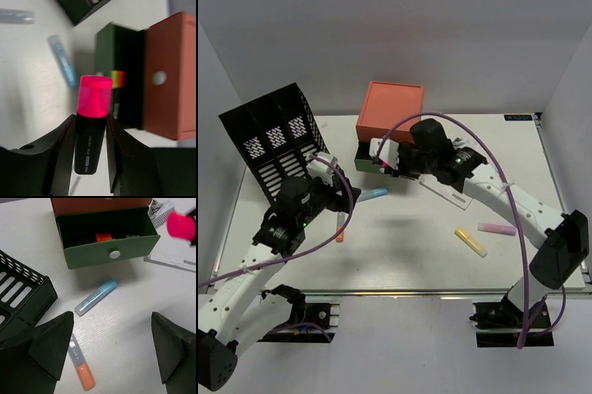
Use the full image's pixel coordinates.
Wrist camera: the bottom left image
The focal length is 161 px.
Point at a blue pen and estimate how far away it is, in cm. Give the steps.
Pixel: (96, 297)
Opposite edges: (76, 313), (114, 281)
Apparent span = √((114 - 76)² + (313 - 281)²) = 50 px
Actual span ≈ 11.8 cm
Depth = focal length · actual span / apparent span = 161 · 11.8 / 50 = 38.0 cm
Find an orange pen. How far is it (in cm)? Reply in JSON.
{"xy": [81, 370], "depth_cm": 30.8}
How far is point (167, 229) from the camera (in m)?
0.169
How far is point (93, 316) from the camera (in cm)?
36.9
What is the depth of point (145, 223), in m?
0.343
